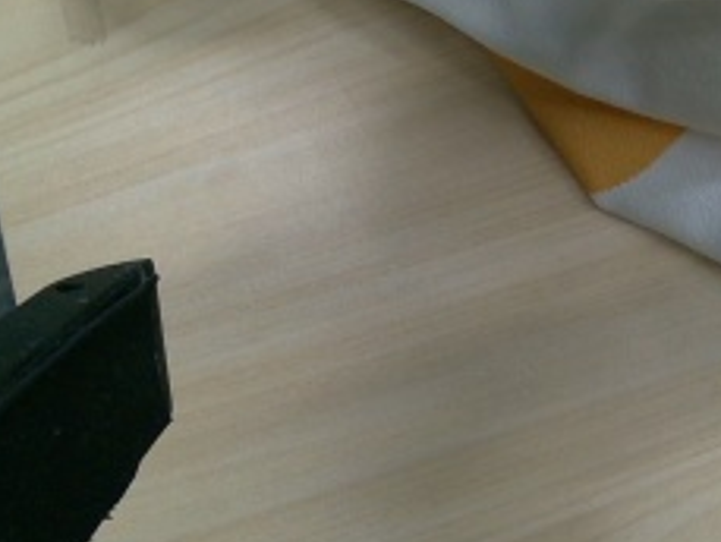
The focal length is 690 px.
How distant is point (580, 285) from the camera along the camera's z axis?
0.15 m

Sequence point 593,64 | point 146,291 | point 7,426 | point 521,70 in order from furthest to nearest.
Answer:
point 521,70
point 593,64
point 146,291
point 7,426

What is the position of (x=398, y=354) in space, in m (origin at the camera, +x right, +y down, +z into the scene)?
(0.009, 0.018, 0.152)

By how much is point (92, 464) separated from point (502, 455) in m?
0.09

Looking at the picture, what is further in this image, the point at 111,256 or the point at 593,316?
the point at 111,256

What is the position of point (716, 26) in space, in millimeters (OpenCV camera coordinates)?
(57, -40, 104)

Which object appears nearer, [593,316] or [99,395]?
[99,395]

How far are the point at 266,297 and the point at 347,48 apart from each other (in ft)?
0.21

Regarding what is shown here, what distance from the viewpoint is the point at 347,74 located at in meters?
0.17

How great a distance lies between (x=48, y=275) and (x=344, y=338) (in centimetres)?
7.2

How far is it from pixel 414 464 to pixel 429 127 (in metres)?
0.08

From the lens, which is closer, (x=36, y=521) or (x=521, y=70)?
(x=36, y=521)

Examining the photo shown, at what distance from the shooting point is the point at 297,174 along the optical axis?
0.16 metres

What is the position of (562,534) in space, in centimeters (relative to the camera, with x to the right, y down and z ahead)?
(4.3, 5.6, 13.9)

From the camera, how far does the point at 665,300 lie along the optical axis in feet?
0.47

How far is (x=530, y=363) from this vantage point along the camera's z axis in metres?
0.15

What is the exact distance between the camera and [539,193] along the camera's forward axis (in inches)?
5.99

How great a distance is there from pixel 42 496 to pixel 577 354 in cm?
10.7

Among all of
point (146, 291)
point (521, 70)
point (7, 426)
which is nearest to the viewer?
point (7, 426)

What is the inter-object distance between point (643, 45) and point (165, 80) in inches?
4.43

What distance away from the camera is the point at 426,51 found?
163 millimetres

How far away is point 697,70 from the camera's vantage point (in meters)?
0.11

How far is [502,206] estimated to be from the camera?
0.15m
